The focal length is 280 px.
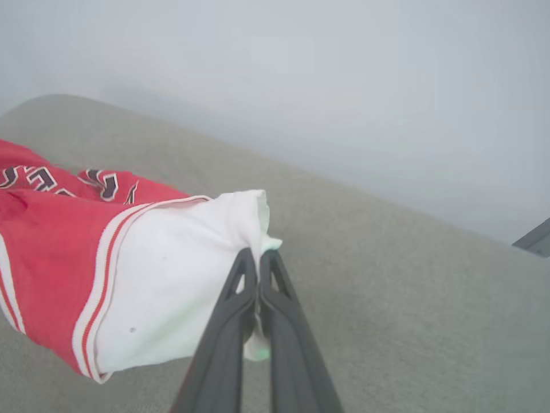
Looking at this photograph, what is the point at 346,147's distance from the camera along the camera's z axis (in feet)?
1.737

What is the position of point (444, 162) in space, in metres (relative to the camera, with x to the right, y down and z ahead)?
(0.275, -0.072, 0.482)

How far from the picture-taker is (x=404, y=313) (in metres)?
0.313

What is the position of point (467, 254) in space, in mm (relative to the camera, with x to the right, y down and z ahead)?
(237, 59, 365)

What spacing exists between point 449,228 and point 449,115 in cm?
16.7

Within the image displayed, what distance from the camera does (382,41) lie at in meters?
0.385

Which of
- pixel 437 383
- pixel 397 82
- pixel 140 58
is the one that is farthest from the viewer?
pixel 140 58

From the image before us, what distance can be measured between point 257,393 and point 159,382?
0.302 ft

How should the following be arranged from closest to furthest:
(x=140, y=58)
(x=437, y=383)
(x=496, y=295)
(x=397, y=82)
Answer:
(x=437, y=383) → (x=496, y=295) → (x=397, y=82) → (x=140, y=58)

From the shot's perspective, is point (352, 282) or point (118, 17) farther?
point (118, 17)

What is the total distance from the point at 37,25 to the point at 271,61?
0.579 m

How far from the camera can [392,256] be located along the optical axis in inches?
13.94

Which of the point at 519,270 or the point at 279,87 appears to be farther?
the point at 279,87

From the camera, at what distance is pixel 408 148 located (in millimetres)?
488

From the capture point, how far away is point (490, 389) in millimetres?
278

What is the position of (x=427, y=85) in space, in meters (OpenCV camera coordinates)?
(0.211, -0.168, 0.406)

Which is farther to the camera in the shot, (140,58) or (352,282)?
(140,58)

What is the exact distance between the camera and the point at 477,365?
0.289 m

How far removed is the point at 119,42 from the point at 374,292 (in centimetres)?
63.7

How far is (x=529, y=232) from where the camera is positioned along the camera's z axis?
520mm

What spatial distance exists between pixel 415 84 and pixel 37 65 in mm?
891

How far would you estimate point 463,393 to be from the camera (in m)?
0.273

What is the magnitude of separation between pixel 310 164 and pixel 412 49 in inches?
10.38
